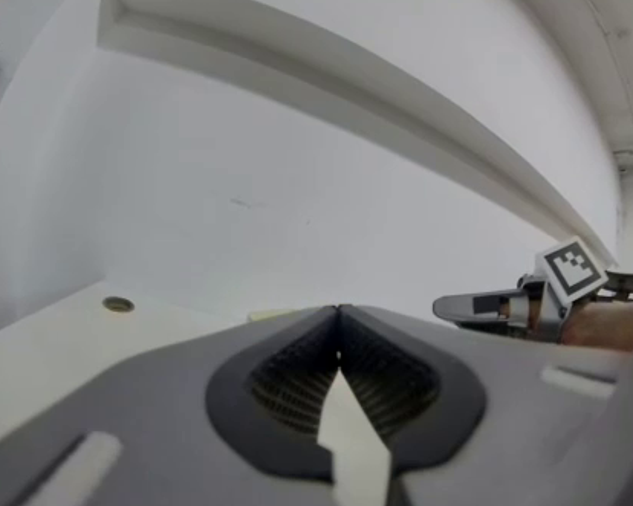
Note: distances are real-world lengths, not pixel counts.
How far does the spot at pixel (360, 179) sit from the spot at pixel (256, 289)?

The actual distance between the spot at pixel (256, 289) and the spot at pixel (360, 179) is close to 41 cm.

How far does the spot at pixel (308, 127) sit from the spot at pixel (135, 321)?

The actual distance between the spot at pixel (135, 321) and the spot at pixel (308, 127) is close to 61 cm.

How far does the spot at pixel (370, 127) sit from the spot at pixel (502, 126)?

The actual distance between the spot at pixel (502, 126) and the spot at pixel (370, 127) is close to 46 cm.

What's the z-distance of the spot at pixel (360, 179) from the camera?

Measured from the camera, the spot at pixel (360, 179) is 63 cm away.

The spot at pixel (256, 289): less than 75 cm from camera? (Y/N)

Y

